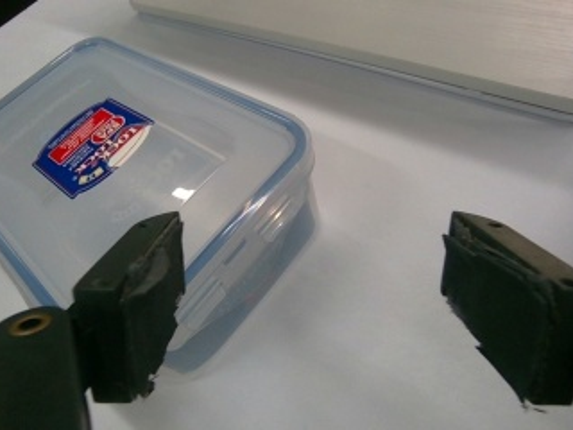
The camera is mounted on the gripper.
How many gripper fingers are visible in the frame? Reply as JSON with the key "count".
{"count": 2}
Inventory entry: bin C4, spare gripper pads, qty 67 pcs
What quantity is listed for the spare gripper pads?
The listed quantity is 67 pcs.
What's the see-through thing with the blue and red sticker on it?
It's a clear plastic food storage container with a lid.
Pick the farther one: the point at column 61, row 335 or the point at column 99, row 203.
The point at column 99, row 203 is more distant.
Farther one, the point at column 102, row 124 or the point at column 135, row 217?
That would be the point at column 102, row 124.
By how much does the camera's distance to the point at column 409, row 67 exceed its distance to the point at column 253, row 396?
0.077 m more distance.
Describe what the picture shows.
A wrist camera view of two dark gripper fingers over a white surface, with a clear lidded plastic container on the left and a pale flat-sided object along the top edge.
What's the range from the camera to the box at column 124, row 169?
Estimated at 0.168 m.
